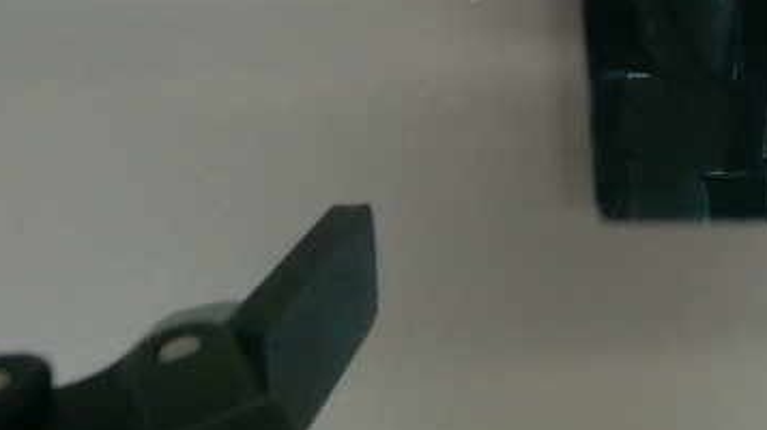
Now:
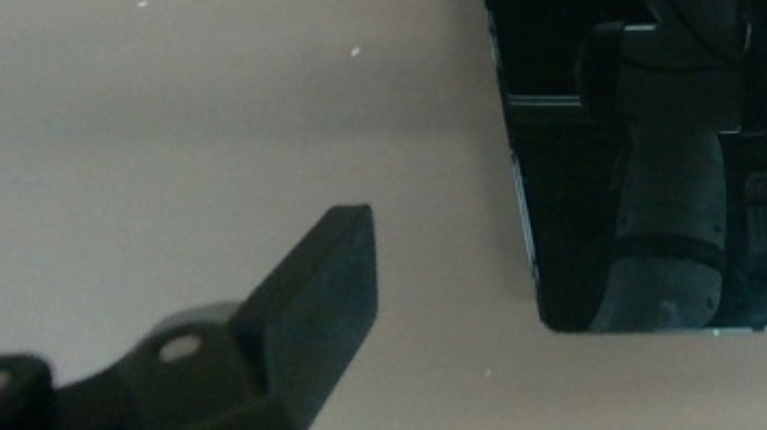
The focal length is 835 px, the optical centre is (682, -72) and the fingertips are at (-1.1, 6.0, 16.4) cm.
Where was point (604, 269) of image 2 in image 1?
[643, 170]
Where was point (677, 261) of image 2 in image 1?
[695, 165]
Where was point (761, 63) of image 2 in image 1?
[766, 13]
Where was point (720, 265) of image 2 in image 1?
[728, 168]
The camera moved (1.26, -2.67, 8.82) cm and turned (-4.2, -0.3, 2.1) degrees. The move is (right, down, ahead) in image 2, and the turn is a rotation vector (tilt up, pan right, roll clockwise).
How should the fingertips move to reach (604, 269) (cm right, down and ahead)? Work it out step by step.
Match in image 1: (643, 170)
Lens distortion: small
Without the rotation = (643, 170) rotated by (4.2, 0.3, -2.1) degrees = (656, 106)
Shift in y = 106 - 269 = -163 px
Pixels from centre = 106 - (-72) = 178 px
Depth = (focal length * move down - pixels from centre * move ahead) / shift = (835 * (-2.67) - 178 * 8.82) / (-163) = (-2229.45 - 1569.96) / (-163) = -3799.41 / (-163) = 23.3 cm
Right of the camera = (x - centre x) * depth / focal length = (604 - 682) * 23.3 / 835 = -2.2 cm
Down from the camera = (y - centre y) * depth / focal length = (269 - (-72)) * 23.3 / 835 = 9.5 cm
From the fingertips = (right, down, depth) - fingertips = (-2.2, 9.5, 23.3) - (-1.1, 6.0, 16.4) = (-1.1, 3.5, 6.9) cm
Would the fingertips close on that exact spot? no
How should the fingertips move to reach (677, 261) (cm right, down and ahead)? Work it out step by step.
Match in image 1: (695, 165)
Lens distortion: small
Without the rotation = (695, 165) rotated by (4.2, 0.3, -2.1) degrees = (707, 99)
Shift in y = 99 - 261 = -162 px
Pixels from centre = 99 - (-72) = 171 px
Depth = (focal length * move down - pixels from centre * move ahead) / shift = (835 * (-2.67) - 171 * 8.82) / (-162) = (-2229.45 - 1508.22) / (-162) = -3737.67 / (-162) = 23.1 cm
Right of the camera = (x - centre x) * depth / focal length = (677 - 682) * 23.1 / 835 = -0.1 cm
Down from the camera = (y - centre y) * depth / focal length = (261 - (-72)) * 23.1 / 835 = 9.2 cm
From the fingertips = (right, down, depth) - fingertips = (-0.1, 9.2, 23.1) - (-1.1, 6.0, 16.4) = (1.0, 3.2, 6.7) cm
Would the fingertips close on that exact spot? no
